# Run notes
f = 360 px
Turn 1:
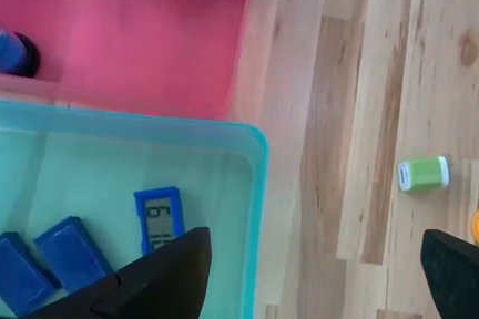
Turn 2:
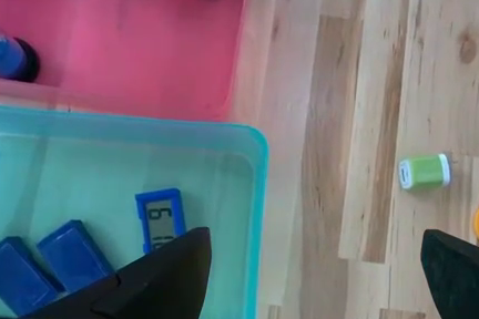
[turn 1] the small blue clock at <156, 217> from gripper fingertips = 22.3 centimetres
